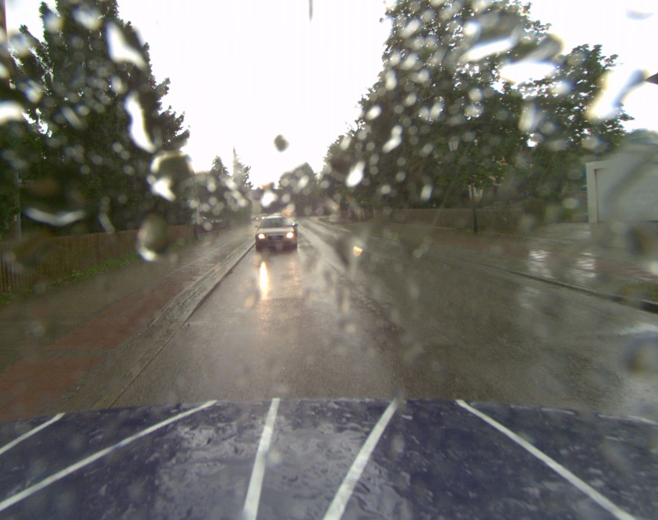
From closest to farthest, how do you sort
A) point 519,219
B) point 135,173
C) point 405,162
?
point 135,173
point 519,219
point 405,162

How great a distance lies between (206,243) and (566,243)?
16.3 meters

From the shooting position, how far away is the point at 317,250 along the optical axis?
1514cm

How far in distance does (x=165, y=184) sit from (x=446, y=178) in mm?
14950

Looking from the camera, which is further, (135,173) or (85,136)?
(135,173)

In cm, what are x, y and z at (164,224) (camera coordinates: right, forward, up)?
(-822, 1670, 172)

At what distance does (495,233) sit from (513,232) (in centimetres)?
115

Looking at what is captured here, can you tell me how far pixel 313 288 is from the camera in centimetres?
793

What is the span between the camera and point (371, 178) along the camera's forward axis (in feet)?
97.4

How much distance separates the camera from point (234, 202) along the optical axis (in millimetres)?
43169

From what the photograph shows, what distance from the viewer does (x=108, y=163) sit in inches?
393

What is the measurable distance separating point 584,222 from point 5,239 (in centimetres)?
2084

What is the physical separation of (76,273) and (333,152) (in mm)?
47007

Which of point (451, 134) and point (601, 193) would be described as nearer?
point (601, 193)

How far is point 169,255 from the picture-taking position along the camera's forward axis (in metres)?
14.0

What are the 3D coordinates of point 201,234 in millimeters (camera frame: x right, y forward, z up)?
(-8115, 21535, 1568)

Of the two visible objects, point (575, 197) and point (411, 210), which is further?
point (575, 197)

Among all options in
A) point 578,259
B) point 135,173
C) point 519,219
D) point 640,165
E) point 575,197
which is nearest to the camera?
point 578,259

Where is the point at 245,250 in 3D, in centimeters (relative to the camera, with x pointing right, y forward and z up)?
(-362, 1493, 43)

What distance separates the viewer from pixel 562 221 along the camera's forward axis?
18340 mm

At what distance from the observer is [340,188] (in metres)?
48.7

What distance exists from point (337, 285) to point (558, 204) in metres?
27.5

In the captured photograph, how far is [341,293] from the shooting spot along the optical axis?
751cm
